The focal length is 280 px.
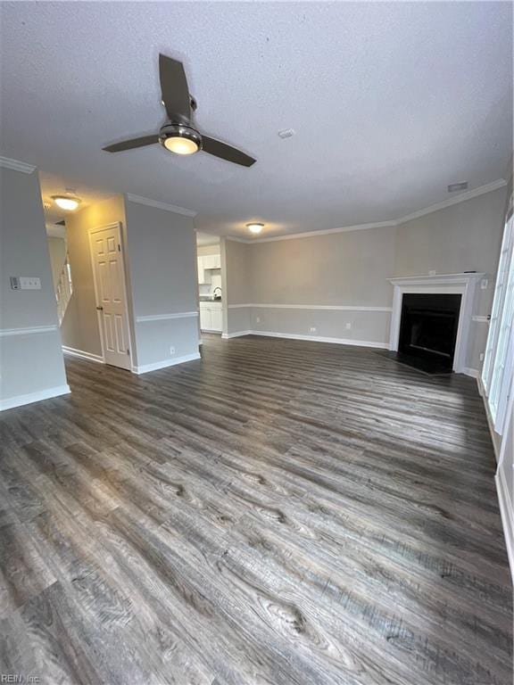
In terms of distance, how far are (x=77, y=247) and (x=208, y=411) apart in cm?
389

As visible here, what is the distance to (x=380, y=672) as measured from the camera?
95 cm

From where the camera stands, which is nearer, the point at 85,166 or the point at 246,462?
the point at 246,462

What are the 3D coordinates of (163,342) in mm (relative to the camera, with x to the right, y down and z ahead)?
(-1539, -7, 4621)

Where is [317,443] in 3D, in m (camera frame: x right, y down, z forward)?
(0.51, 0.86, 2.37)

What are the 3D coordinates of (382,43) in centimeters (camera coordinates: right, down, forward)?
(68, -162, 152)

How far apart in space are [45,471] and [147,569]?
1.26 metres

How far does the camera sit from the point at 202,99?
1925 millimetres

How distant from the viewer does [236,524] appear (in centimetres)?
156

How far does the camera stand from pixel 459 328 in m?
4.20

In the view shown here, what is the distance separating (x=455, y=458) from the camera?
2148 millimetres

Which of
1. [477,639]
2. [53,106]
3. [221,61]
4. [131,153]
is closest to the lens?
[477,639]

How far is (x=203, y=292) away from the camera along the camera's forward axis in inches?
352

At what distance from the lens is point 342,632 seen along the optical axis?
106 centimetres

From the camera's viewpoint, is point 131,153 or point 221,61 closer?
point 221,61

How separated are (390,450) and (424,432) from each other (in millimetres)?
522

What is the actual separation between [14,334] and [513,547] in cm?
438

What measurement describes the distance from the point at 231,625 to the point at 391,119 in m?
3.25

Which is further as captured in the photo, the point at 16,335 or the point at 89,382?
the point at 89,382

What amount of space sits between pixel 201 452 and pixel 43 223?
307cm

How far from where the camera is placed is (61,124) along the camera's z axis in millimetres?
2199

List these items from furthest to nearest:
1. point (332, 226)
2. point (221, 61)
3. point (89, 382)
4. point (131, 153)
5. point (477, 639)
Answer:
1. point (332, 226)
2. point (89, 382)
3. point (131, 153)
4. point (221, 61)
5. point (477, 639)

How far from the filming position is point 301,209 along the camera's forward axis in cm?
464
